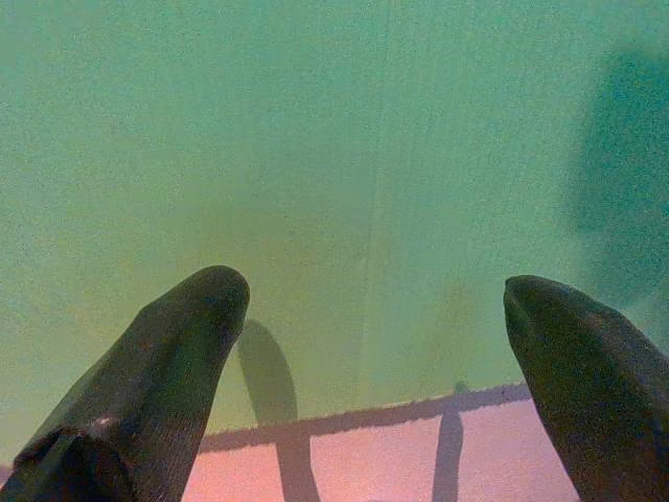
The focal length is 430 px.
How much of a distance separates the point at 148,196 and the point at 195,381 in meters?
0.061

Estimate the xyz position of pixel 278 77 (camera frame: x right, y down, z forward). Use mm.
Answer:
(-14, -42, 104)

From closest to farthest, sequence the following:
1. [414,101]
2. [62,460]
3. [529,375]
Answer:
1. [62,460]
2. [529,375]
3. [414,101]

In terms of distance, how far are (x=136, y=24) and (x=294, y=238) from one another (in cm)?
6.5

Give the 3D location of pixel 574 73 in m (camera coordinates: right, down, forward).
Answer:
(0.064, -0.047, 0.115)

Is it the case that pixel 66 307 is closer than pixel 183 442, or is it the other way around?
pixel 183 442

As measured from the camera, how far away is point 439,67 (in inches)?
4.28

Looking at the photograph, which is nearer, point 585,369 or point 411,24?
point 585,369

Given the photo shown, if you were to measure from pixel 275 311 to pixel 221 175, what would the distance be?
0.050 metres

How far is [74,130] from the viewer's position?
0.104 metres

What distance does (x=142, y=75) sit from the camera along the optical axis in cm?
10.0

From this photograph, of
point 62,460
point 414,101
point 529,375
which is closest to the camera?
point 62,460

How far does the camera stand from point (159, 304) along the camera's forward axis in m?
0.079

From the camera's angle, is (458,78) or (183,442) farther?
(458,78)

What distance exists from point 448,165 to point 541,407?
6.8 centimetres

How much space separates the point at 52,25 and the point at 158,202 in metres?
0.045

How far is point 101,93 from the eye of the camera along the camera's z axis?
3.95 inches

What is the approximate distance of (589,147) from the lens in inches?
5.02

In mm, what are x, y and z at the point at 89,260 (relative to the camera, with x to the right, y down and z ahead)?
(-71, 3, 122)

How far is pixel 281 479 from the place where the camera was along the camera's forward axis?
220 millimetres

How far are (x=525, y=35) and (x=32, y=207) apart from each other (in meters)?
0.134

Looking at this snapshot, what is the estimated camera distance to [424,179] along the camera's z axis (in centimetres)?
12.5

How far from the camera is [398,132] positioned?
11.6cm
